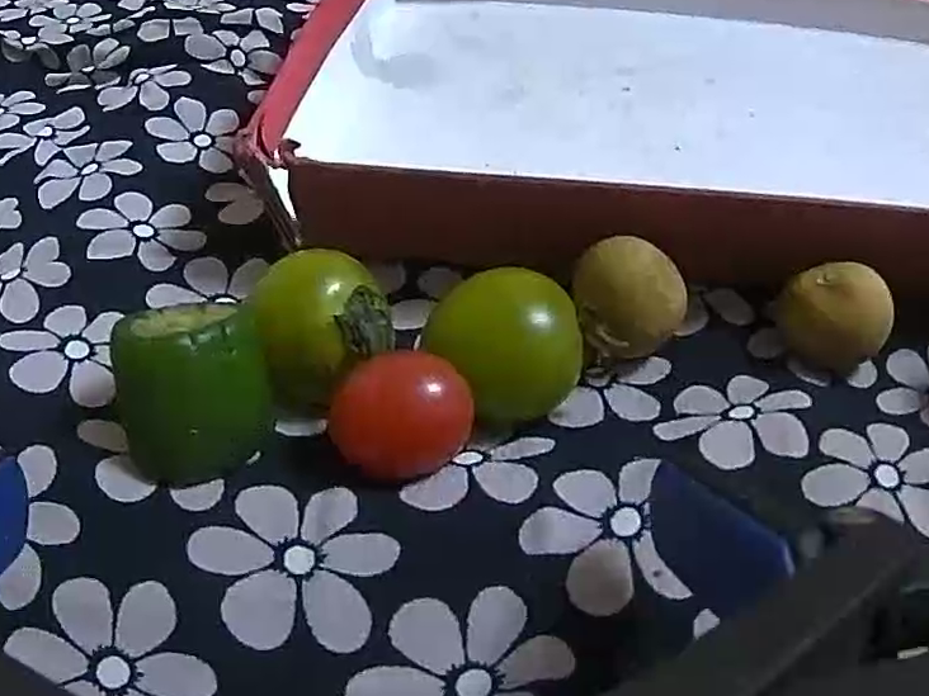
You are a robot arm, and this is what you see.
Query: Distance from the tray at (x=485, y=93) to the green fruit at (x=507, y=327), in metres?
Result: 0.149 m.
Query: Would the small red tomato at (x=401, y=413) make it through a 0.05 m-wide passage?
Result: Yes.
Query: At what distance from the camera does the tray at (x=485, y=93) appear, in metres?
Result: 0.321 m.
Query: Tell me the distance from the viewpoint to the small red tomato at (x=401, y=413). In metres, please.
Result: 0.175 m.
